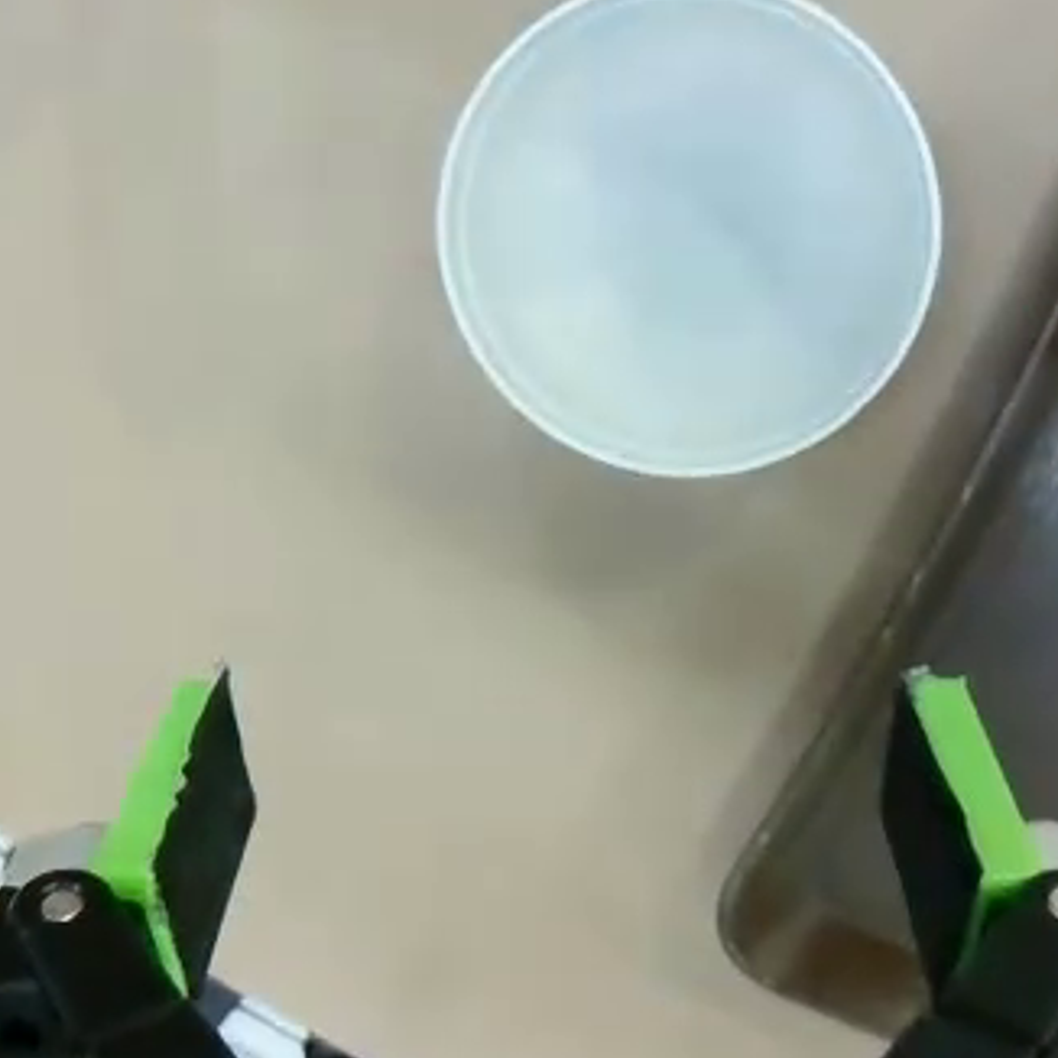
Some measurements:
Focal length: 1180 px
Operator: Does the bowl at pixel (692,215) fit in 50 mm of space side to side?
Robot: Nope
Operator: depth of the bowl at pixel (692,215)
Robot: About 11.8 in
